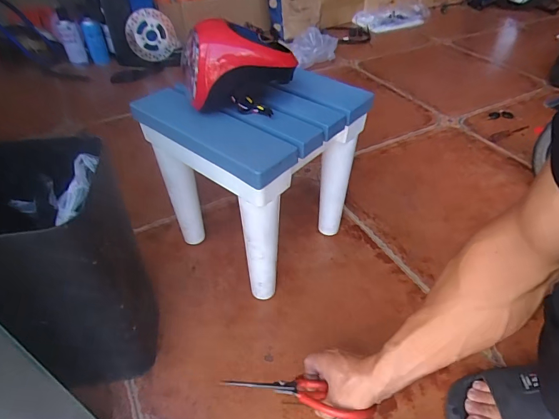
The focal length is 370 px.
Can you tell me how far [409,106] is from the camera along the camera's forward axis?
115.5cm

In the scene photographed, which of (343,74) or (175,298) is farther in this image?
(343,74)

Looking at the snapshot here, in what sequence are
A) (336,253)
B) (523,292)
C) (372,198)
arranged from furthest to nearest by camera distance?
(372,198), (336,253), (523,292)

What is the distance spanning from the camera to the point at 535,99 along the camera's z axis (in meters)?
1.171

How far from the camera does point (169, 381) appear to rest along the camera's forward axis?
53.8 centimetres

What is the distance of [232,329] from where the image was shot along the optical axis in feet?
1.937

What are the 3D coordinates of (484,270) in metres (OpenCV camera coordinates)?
(0.203, 0.060, 0.364)

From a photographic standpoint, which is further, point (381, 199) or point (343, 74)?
point (343, 74)

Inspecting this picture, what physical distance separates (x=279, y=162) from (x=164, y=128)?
0.589ft

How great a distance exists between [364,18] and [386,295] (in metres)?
1.390

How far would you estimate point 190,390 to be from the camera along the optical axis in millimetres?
528

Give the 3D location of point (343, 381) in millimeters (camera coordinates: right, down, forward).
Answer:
(77, 205, 439)

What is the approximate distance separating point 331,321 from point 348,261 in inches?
5.17

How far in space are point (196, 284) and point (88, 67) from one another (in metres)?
1.008

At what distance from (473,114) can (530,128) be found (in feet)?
0.498

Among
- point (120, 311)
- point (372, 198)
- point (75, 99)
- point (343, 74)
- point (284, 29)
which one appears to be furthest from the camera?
point (284, 29)

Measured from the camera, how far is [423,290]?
0.651 metres

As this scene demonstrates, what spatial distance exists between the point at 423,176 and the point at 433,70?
2.571 feet

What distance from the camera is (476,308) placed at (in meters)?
0.368

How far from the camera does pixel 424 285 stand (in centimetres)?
65.8

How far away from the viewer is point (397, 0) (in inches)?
66.49

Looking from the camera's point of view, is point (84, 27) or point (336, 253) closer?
point (336, 253)

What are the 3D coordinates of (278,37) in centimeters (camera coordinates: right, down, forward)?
(-0.4, -70.3, 149.8)
